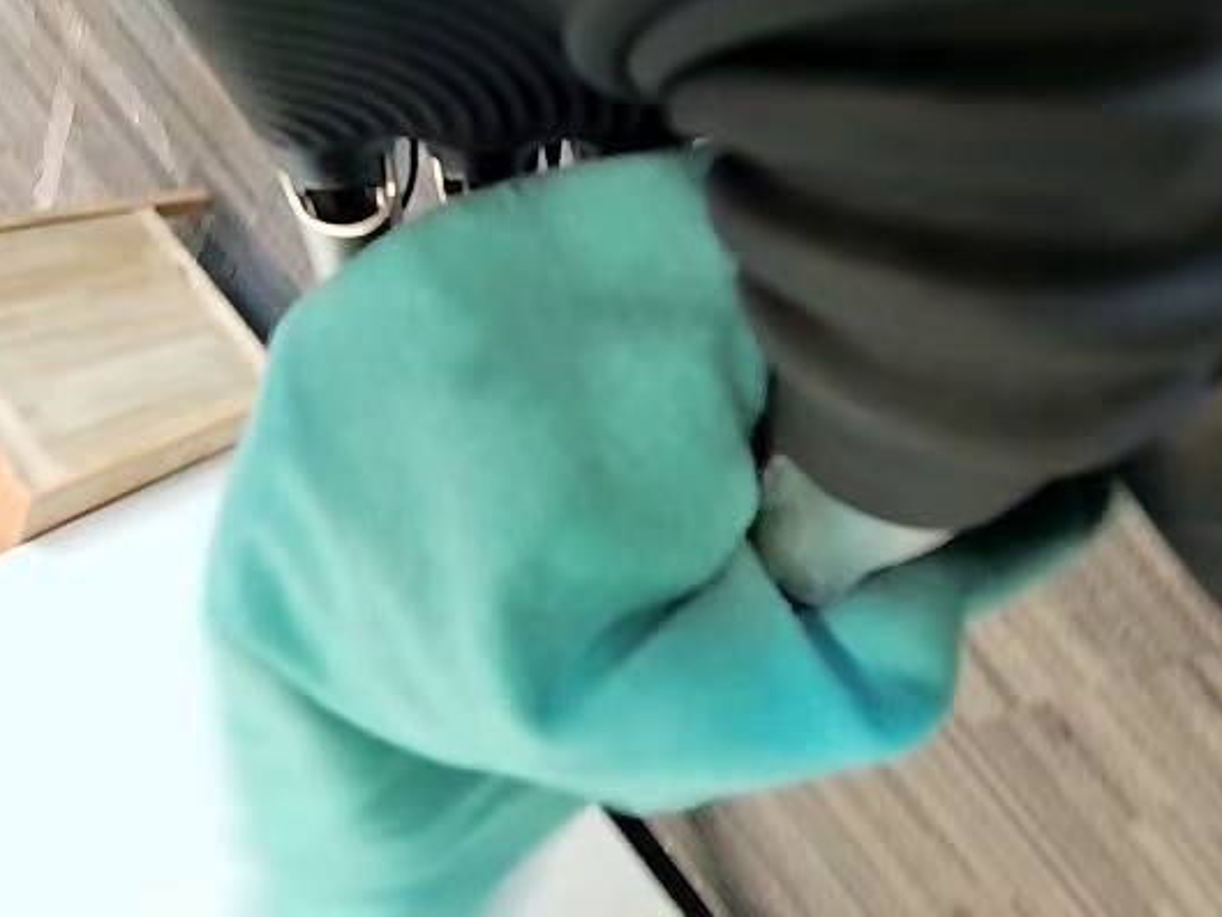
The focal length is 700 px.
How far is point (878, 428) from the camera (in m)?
0.07
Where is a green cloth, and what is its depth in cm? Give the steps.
Position in the image: (490, 504)
Edges: (495, 190), (722, 796)
Apparent size = sqrt((722 - 495)^2 + (796 - 190)^2) = 647 px
Physical size: about 8.4 cm
Distance = focal length * physical size / apparent size = 700 * 8.4 / 647 = 9.1 cm
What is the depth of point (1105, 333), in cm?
5.2
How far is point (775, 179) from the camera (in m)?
0.06
